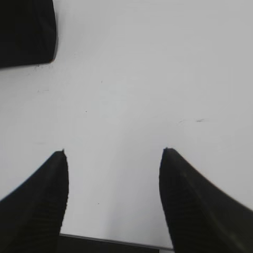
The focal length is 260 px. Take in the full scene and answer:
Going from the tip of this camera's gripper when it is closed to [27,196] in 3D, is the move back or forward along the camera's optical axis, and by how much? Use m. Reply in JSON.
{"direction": "back", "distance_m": 0.042}

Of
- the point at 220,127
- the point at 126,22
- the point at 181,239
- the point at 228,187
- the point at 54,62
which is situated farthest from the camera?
the point at 126,22

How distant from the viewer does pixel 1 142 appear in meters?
0.368

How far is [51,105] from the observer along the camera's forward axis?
40.2cm

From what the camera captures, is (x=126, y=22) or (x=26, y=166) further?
(x=126, y=22)

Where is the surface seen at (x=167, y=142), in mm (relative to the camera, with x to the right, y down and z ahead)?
(59, 23, 375)

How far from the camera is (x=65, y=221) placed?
1.041ft

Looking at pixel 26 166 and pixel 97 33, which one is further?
pixel 97 33

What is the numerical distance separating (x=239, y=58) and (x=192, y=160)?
223 millimetres

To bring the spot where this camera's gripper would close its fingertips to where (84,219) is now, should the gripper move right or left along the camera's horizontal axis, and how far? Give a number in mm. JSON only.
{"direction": "left", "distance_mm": 46}

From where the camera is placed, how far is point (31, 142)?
0.370 metres

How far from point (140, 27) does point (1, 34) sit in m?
0.251

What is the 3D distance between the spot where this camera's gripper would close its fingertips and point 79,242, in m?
0.229

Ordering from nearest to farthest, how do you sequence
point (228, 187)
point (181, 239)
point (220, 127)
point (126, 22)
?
point (181, 239)
point (228, 187)
point (220, 127)
point (126, 22)

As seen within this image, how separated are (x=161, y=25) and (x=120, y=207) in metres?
0.354

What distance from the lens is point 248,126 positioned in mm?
392

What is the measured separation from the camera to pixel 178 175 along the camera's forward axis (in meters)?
0.095

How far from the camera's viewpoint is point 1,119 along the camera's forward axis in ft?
1.270

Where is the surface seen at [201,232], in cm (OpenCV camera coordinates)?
(2.1, 3.0, 7.6)

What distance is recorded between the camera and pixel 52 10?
0.480 m

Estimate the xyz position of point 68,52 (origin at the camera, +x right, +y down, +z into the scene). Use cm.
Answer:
(-10.6, -13.3, 46.2)

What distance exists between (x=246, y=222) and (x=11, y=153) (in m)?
0.348

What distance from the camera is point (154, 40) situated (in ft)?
1.581

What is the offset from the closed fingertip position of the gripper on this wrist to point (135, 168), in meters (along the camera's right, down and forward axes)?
(0.018, 0.036, 0.232)

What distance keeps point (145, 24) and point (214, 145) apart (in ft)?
0.912

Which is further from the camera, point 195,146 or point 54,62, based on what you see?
point 54,62

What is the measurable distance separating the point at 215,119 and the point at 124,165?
0.156 m
